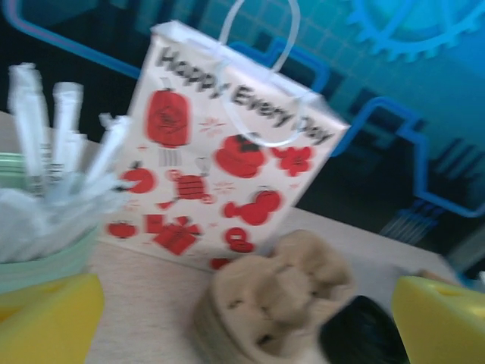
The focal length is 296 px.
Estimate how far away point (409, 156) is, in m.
0.641
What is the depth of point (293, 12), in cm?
45.8
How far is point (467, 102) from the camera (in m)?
0.580
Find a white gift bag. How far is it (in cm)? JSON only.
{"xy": [227, 143], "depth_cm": 31.3}
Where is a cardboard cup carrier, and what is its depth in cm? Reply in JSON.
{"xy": [276, 304], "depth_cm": 32.5}
